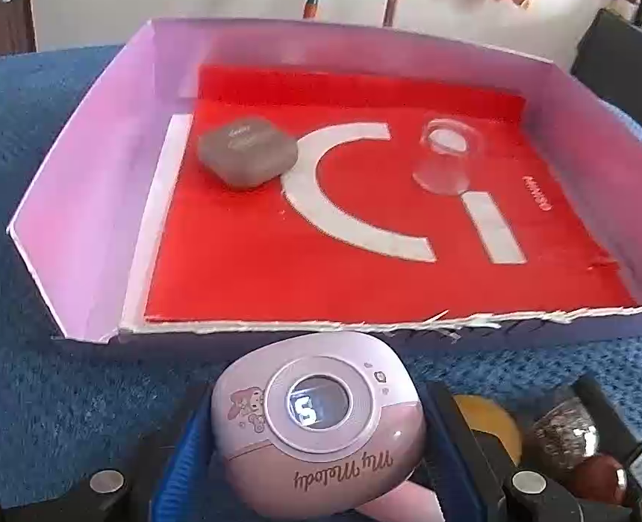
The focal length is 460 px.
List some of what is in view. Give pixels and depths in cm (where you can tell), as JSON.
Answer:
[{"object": "dark red bead", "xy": [599, 478], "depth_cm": 13.4}, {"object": "grey case", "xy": [246, 151], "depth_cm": 25.0}, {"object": "orange egg", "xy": [491, 422]}, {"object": "glitter ball", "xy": [562, 437], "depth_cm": 14.4}, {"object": "clear cup", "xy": [448, 154]}, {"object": "purple tray", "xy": [73, 187], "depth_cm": 16.7}]

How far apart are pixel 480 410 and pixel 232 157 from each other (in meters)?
0.179

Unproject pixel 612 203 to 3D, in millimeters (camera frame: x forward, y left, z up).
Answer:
(266, -197, 40)

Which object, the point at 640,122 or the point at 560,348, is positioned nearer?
the point at 560,348

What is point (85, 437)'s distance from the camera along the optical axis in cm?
14.4

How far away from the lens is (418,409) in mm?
105

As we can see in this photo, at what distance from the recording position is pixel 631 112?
1143 mm

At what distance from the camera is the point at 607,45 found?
120.5cm

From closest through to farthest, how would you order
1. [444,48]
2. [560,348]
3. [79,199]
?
[79,199] < [560,348] < [444,48]

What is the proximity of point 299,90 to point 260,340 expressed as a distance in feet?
0.735

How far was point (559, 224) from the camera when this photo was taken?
26.8cm

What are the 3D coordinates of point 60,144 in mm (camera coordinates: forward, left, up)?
(153, 99, 45)

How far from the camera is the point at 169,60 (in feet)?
0.954

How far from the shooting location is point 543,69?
12.66 inches

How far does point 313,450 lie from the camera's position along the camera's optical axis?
0.094 m

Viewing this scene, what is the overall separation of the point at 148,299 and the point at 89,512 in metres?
0.131

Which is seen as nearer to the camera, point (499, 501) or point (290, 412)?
point (499, 501)

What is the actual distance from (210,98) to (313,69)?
3.03 inches
